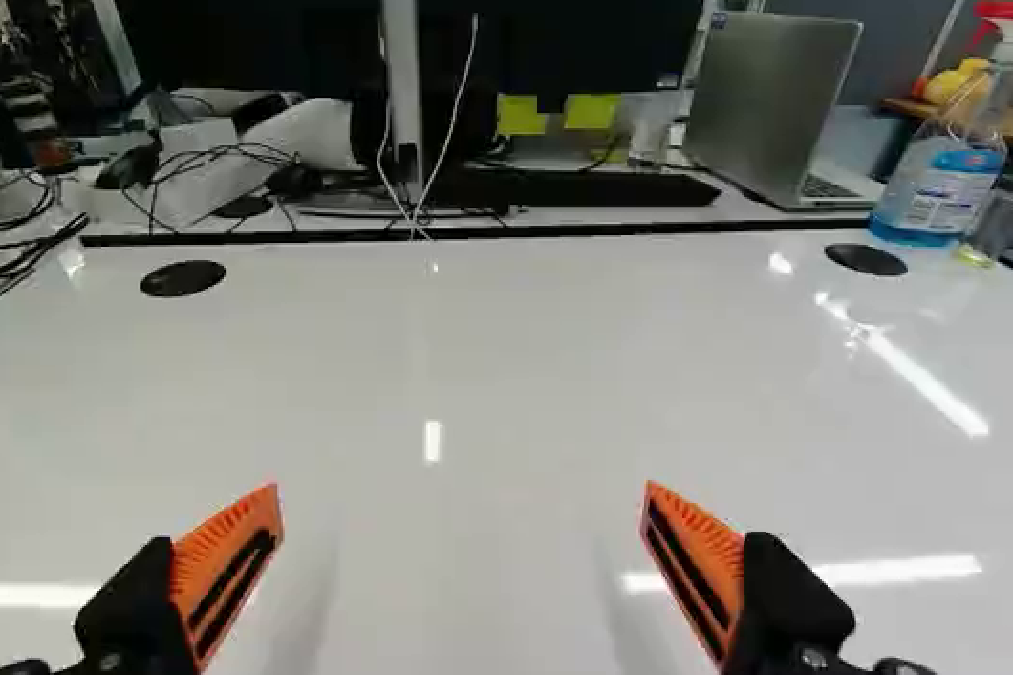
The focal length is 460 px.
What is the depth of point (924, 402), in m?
0.358
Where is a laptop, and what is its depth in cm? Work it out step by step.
Position in the image: (796, 106)
Endpoints: (776, 16), (776, 205)
Span in pixels = 205 - 16 = 189 px
Real span ≈ 25.4 cm
Depth = focal length × real span / span in pixels = 460 × 25.4 / 189 = 61.8 cm
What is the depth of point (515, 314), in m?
0.460
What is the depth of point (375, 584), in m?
0.243
